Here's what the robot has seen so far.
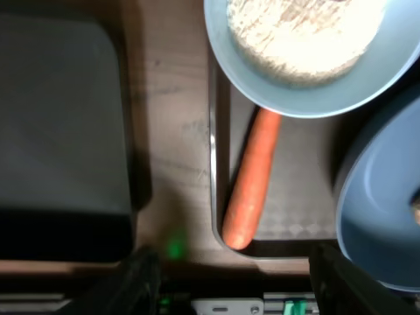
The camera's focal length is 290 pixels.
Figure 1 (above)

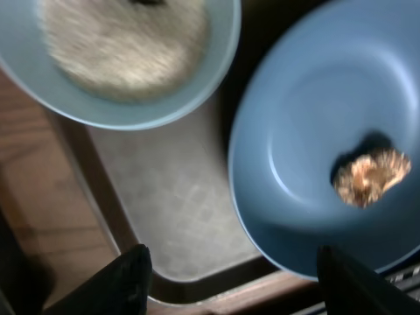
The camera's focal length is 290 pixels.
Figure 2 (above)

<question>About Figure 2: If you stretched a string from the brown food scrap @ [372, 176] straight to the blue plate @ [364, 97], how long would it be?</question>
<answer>about 2.5 inches</answer>
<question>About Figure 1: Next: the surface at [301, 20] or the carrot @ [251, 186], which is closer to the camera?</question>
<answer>the surface at [301, 20]</answer>
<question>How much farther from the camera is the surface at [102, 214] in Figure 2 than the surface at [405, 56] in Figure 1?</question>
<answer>2.2 inches</answer>
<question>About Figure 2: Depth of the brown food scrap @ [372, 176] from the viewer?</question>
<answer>about 8.6 inches</answer>
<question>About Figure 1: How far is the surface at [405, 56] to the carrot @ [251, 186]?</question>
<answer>about 5.2 inches</answer>
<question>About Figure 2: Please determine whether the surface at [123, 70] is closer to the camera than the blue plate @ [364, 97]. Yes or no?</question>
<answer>yes</answer>
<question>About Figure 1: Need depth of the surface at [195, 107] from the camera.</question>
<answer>about 8.5 inches</answer>
